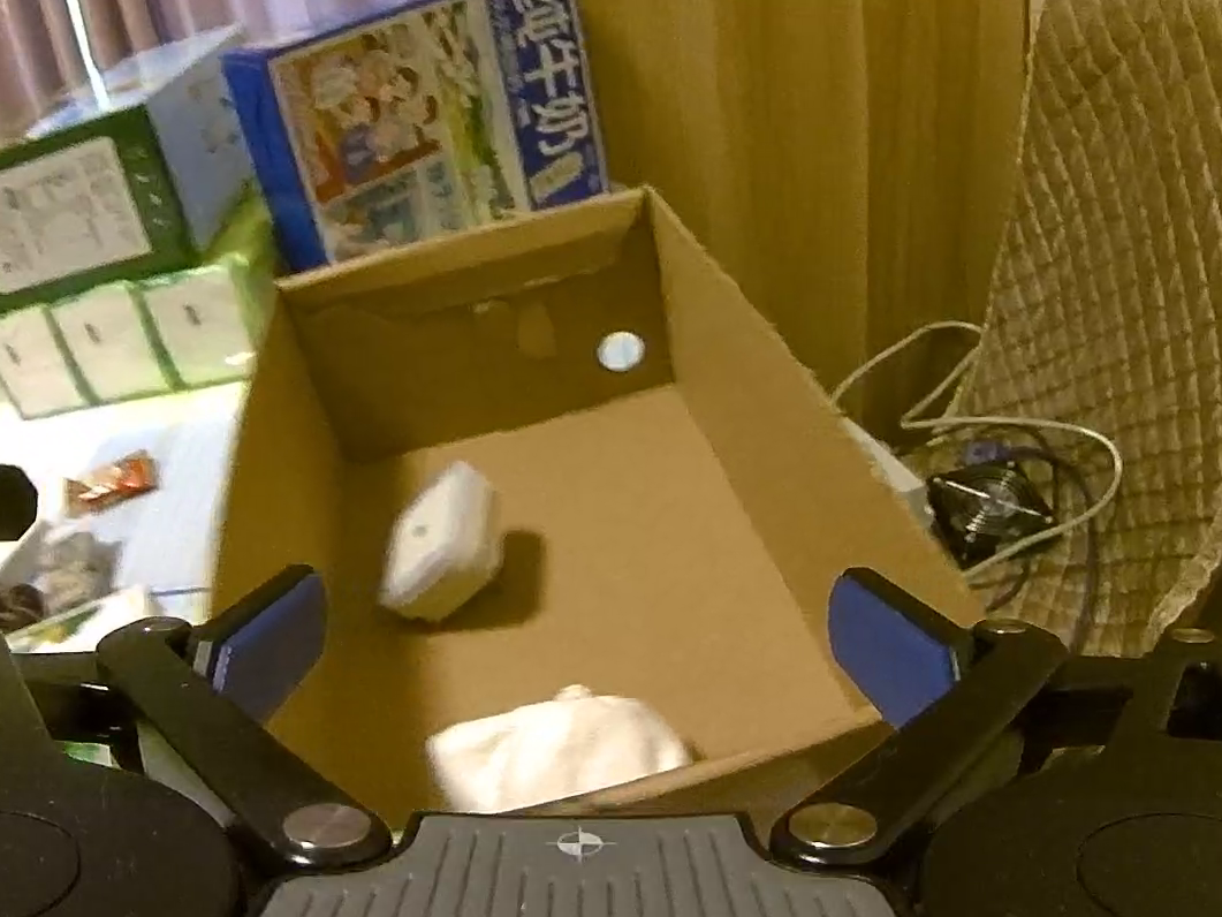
**If the photo were rotated 180 degrees, which side would the blue milk carton box @ (426, 111) end up on, right or left?**
Right

**Pushing the blue milk carton box @ (426, 111) from its right side in the image, would it travel toward the middle or the edge of the photo?**
The edge

